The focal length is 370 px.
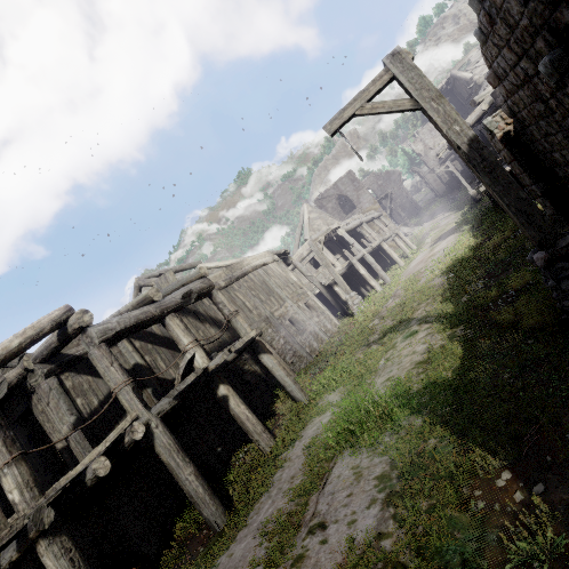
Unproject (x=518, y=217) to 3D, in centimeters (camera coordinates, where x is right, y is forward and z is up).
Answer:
(324, 536, 93)

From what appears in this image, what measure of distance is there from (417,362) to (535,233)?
342 centimetres

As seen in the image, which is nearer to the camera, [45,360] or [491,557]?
[491,557]

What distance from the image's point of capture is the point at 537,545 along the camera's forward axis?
124 inches

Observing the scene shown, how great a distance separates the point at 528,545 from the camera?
10.4 feet

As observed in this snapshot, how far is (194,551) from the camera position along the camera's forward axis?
696 cm

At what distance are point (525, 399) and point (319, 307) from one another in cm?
1610

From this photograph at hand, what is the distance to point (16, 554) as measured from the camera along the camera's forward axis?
17.7ft

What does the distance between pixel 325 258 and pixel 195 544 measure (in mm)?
14828

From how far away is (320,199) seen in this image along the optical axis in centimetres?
4683

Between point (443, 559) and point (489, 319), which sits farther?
point (489, 319)

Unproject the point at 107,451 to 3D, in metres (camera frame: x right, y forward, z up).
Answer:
(-3.43, 6.87, -3.24)

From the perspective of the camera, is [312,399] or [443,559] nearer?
[443,559]

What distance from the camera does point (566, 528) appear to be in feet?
10.5

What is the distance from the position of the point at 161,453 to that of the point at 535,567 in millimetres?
6109

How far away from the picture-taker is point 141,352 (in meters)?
10.9

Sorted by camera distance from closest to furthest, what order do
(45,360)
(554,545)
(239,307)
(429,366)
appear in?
1. (554,545)
2. (429,366)
3. (45,360)
4. (239,307)

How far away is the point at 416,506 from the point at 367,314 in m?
12.8

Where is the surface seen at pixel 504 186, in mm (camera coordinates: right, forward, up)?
(3052, 5356, 1368)

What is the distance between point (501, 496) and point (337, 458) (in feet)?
9.48

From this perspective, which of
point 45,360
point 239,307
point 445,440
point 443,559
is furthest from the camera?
point 239,307

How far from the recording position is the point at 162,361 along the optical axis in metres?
11.2

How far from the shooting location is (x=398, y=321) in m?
12.2
